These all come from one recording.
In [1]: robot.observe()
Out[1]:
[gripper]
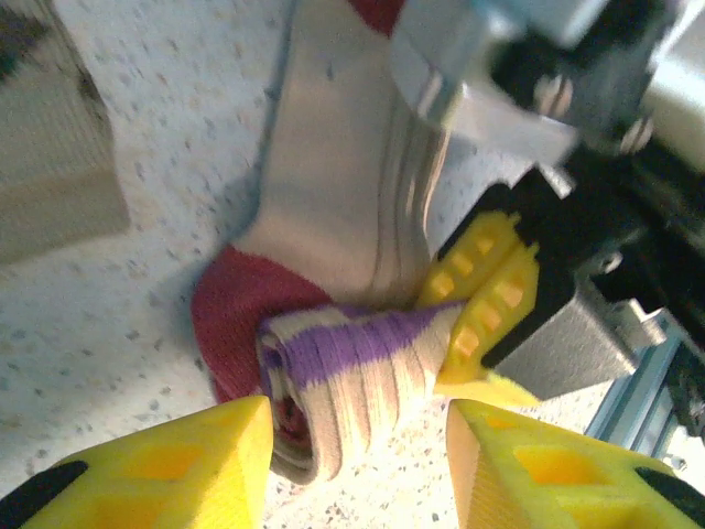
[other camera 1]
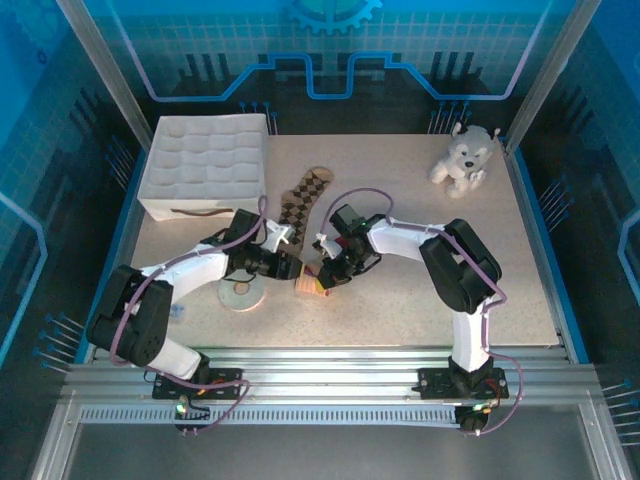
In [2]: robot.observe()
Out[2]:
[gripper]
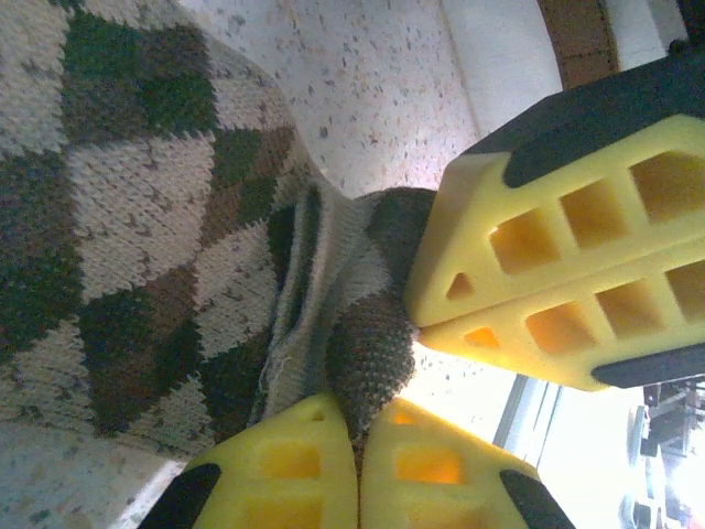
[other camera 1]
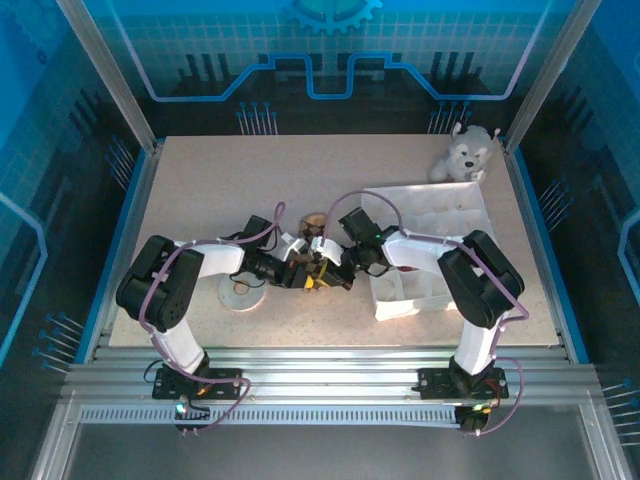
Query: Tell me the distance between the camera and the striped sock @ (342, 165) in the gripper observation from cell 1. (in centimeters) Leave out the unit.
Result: 17.0
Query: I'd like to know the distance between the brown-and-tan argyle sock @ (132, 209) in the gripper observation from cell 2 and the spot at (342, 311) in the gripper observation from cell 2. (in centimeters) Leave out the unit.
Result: 4.3
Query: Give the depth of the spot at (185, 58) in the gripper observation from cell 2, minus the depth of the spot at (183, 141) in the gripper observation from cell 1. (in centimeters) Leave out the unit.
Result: -5.5
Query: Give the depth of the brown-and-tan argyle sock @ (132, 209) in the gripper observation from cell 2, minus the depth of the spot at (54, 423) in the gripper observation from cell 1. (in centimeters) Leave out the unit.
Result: -3.7
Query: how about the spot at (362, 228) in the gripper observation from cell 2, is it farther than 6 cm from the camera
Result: Yes
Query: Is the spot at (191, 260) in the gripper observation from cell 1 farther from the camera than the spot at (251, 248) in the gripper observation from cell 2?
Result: Yes
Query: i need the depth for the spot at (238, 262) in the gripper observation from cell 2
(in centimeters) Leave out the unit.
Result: 9.5
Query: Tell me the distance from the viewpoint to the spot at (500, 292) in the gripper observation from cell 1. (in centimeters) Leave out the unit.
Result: 13.0
